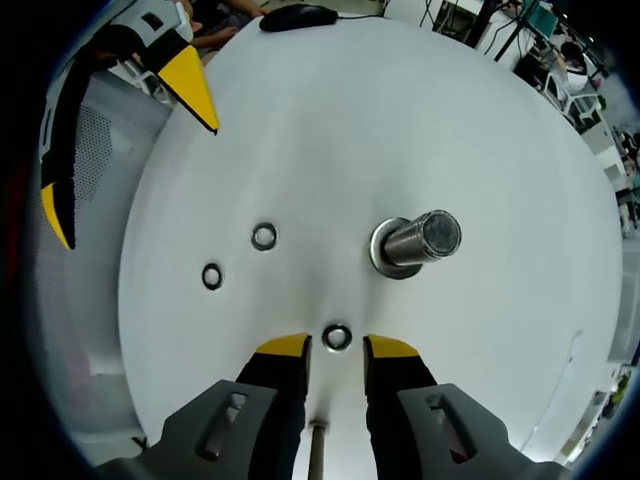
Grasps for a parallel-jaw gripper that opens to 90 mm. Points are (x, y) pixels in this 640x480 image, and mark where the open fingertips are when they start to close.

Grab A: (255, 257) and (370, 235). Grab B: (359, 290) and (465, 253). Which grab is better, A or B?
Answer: B

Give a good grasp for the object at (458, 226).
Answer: [[354, 236], [459, 255]]

